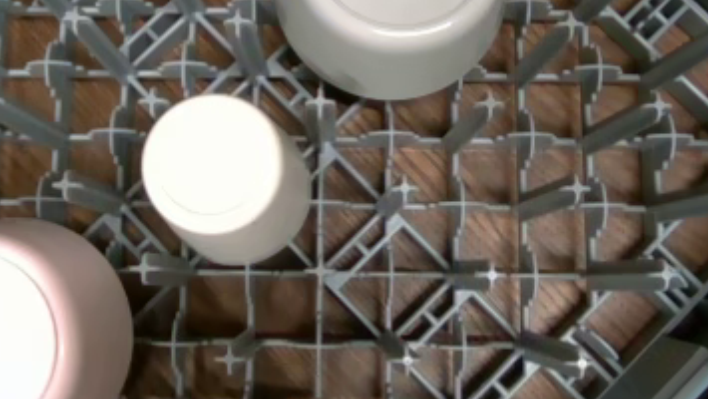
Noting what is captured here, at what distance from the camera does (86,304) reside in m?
0.28

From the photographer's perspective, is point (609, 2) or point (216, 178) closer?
point (216, 178)

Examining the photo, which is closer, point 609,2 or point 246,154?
point 246,154

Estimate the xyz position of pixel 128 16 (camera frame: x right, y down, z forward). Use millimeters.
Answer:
(-128, -103, 362)

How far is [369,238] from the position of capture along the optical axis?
36.0 centimetres

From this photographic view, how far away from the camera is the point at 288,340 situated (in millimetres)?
356

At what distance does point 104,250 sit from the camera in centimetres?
35.2

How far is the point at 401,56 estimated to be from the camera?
297 mm

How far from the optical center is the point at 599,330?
36.3 centimetres

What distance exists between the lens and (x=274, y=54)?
1.201ft

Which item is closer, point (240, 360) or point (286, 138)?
point (286, 138)

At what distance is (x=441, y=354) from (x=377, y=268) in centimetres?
5.8

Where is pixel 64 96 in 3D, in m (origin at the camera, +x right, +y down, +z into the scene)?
(-0.162, -0.057, 0.355)

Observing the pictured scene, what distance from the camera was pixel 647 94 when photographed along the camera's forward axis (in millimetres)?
377

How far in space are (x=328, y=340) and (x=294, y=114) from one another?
0.13 meters

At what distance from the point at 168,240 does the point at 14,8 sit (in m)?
0.16

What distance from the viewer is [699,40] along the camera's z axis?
330 mm

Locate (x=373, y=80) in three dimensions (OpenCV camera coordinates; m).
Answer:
(0.009, -0.057, 0.316)

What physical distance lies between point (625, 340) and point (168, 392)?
0.25 m

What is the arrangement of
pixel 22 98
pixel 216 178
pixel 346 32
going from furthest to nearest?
pixel 22 98, pixel 346 32, pixel 216 178

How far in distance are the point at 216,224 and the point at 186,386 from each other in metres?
0.14

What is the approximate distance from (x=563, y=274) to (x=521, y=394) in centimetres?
7.0

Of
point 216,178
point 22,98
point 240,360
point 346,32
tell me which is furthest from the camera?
point 22,98
